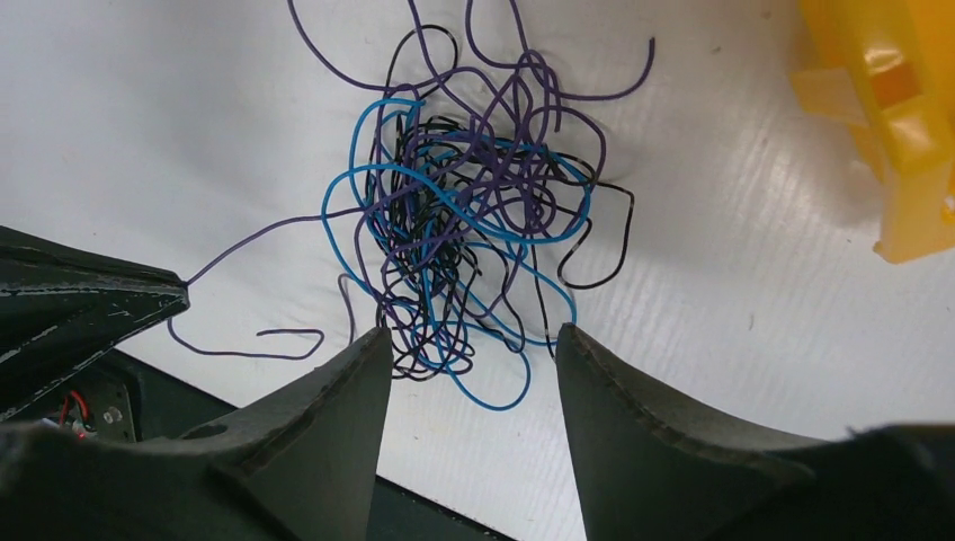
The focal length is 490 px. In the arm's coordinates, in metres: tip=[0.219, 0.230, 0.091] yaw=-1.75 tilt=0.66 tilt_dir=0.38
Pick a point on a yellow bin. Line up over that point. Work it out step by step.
Yellow bin: at (876, 79)
Going straight down, the gripper lands at: (535, 258)
Gap right in the image ≈ 0.089 m
Gap up in the image ≈ 0.069 m
Image right, in the arm's axes = (cos(yaw), sin(yaw)) = (cos(-1.75), sin(-1.75)) = (-0.178, -0.984)
Image up, in the arm's axes = (-sin(yaw), cos(yaw)) = (0.984, -0.178)
Move = gap right × image right + gap up × image up = 0.089 × (-0.178, -0.984) + 0.069 × (0.984, -0.178) = (0.052, -0.100) m
Target = tip + move = (0.219, 0.230) + (0.052, -0.100) = (0.271, 0.130) m
Distance to move = √(0.052² + (-0.100)²) = 0.113 m
Lined up already (within 0.02 m)? 0.113 ≥ 0.02, so no
